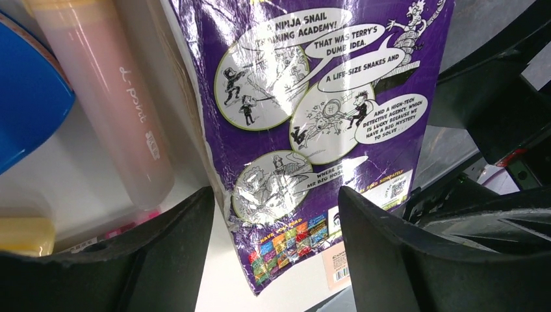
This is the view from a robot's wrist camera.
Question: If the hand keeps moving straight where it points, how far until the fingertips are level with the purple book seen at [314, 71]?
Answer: Roughly 1.6cm.

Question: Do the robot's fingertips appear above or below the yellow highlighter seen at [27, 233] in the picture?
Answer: Above.

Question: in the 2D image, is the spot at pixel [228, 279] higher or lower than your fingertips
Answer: Lower.

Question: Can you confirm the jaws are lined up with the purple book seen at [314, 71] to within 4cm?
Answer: No.

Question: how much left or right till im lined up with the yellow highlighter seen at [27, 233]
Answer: Left by 9.5cm.

